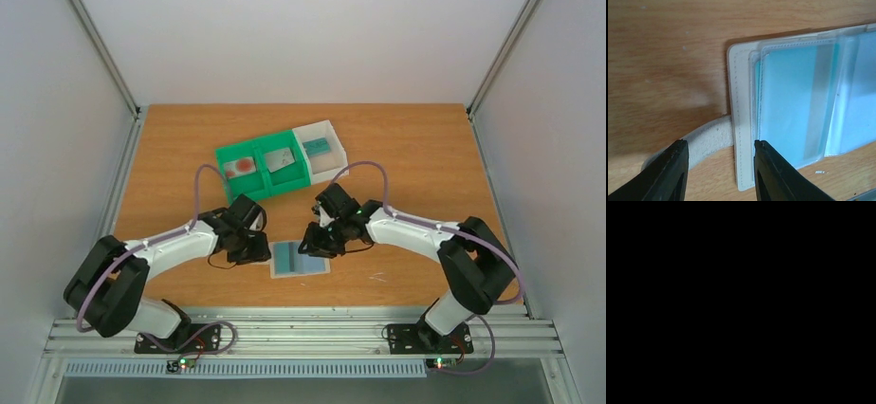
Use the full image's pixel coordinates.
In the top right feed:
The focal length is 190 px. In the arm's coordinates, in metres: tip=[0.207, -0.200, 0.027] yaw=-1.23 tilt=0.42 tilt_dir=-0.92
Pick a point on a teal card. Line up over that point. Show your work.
Teal card: at (789, 109)
Spot straight below the gripper: (710, 134)
Gap right in the image ≈ 0.052 m
Gap up in the image ≈ 0.008 m
Image right, in the arm's axes = (cos(yaw), sin(yaw)) = (cos(-1.23), sin(-1.23)) = (0.334, -0.942)
Image up, in the arm's axes = (-sin(yaw), cos(yaw)) = (0.942, 0.334)
Move = gap right · image right + gap up · image up = 0.052 · (0.334, -0.942) + 0.008 · (0.942, 0.334) = (0.025, -0.046) m
Target = tip + move = (0.207, -0.200) + (0.025, -0.046) = (0.232, -0.246) m
Distance to move = √(0.025² + (-0.046)²) = 0.052 m
Lined up before the move (within 0.02 m)? 0.052 ≥ 0.02, so no
